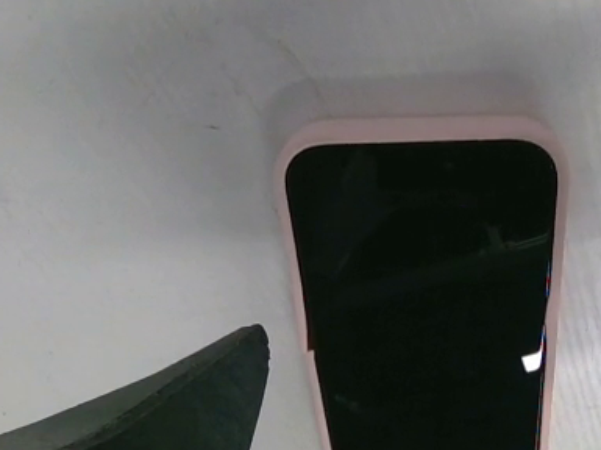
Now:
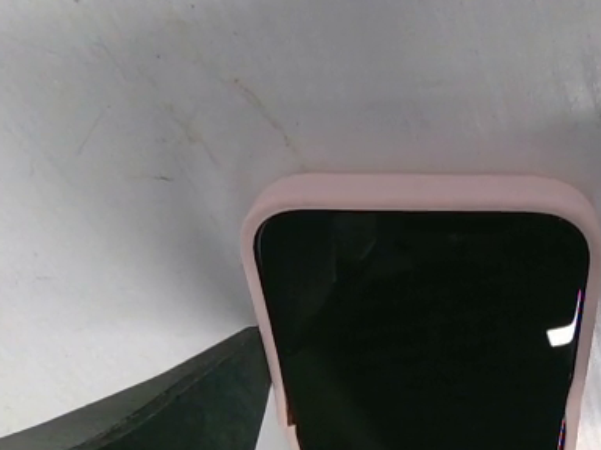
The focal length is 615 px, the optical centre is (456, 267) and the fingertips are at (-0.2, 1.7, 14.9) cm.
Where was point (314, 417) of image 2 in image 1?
[331, 344]
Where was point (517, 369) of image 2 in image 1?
[499, 290]
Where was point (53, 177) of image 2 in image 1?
[119, 127]
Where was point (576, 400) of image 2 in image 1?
[553, 324]
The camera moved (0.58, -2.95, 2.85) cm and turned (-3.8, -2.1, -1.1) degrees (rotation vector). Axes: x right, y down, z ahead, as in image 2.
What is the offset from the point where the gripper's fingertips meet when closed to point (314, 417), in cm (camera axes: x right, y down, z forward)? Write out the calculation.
Same point in image 1: (331, 344)
Lens distortion: small
With the camera's turn undone = (331, 344) rotated by (3.8, 2.1, 1.1) degrees = (354, 300)
Shift in y = 300 - 417 = -117 px
Pixels from centre = 300 - 267 = 33 px
Depth = (focal length · move down - pixels from centre · move ahead) / shift = (615 · (-2.95) - 33 · 2.85) / (-117) = (-1814.25 - 94.05) / (-117) = -1908.3 / (-117) = 16.3 cm
Right of the camera = (x - centre x) · depth / focal length = (314 - 456) · 16.3 / 615 = -3.8 cm
Down from the camera = (y - centre y) · depth / focal length = (417 - 267) · 16.3 / 615 = 4.0 cm
From the fingertips = (right, down, depth) - fingertips = (-3.8, 4.0, 16.3) - (-0.2, 1.7, 14.9) = (-3.6, 2.3, 1.4) cm
Between the fingers? no
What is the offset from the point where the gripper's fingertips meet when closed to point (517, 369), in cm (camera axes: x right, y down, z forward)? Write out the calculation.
Same point in image 1: (499, 290)
Lens distortion: small
With the camera's turn undone = (499, 290) rotated by (3.8, 2.1, 1.1) degrees = (522, 250)
Shift in y = 250 - 369 = -119 px
Pixels from centre = 250 - 267 = -17 px
Depth = (focal length · move down - pixels from centre · move ahead) / shift = (615 · (-2.95) - (-17) · 2.85) / (-119) = (-1814.25 - (-48.45)) / (-119) = -1765.8 / (-119) = 14.8 cm
Right of the camera = (x - centre x) · depth / focal length = (517 - 456) · 14.8 / 615 = 1.5 cm
Down from the camera = (y - centre y) · depth / focal length = (369 - 267) · 14.8 / 615 = 2.5 cm
From the fingertips = (right, down, depth) - fingertips = (1.5, 2.5, 14.8) - (-0.2, 1.7, 14.9) = (1.7, 0.8, -0.1) cm
Between the fingers? yes
